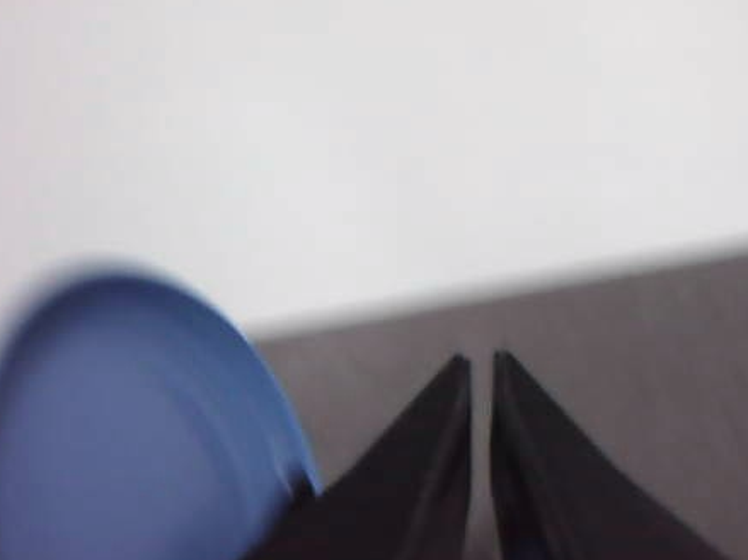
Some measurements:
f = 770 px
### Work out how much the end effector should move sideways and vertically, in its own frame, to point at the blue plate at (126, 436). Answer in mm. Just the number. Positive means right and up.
(-152, -146)

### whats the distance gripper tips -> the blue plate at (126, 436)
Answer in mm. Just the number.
270

